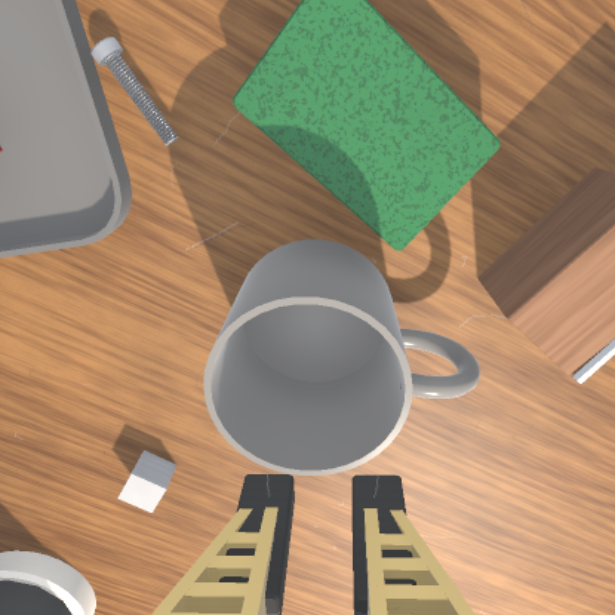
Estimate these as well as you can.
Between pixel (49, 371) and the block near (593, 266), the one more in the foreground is the block near (593, 266).
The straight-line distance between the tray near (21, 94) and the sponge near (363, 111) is 0.156 metres.
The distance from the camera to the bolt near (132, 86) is 0.242 metres.
